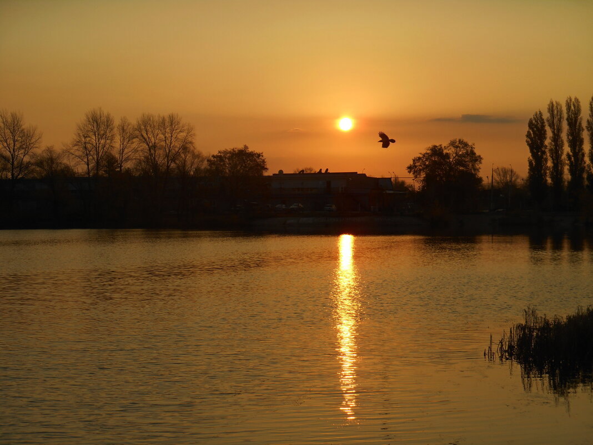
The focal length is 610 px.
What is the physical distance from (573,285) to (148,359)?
18.5m

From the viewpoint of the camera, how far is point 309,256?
4300cm

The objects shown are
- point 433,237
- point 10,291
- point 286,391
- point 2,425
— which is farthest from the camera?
point 433,237

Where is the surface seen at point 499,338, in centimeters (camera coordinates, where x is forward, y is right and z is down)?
(1528, 511, 291)

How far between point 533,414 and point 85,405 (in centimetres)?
749

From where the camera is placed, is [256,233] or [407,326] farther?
[256,233]

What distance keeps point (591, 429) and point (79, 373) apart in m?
9.49

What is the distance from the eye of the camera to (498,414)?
32.2ft

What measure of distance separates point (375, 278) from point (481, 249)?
20.6m

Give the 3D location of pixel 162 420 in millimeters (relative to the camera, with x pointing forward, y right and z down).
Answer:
(9680, -2138, 3161)

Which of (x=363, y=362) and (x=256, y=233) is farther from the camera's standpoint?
(x=256, y=233)

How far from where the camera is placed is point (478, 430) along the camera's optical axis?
9156 millimetres

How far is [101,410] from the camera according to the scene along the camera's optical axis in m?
10.2

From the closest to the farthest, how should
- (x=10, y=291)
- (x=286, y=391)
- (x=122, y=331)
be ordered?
(x=286, y=391)
(x=122, y=331)
(x=10, y=291)

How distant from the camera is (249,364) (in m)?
13.1

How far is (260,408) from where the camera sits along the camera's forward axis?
10.3 m

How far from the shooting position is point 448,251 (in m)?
45.6

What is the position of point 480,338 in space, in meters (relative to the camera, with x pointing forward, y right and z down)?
(15.32, 4.63, 2.91)

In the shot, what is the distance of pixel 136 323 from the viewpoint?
18062 mm

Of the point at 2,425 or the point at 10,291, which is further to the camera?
the point at 10,291

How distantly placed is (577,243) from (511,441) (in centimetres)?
4819

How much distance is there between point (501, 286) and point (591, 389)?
48.0 ft

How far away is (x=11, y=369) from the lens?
1270 centimetres
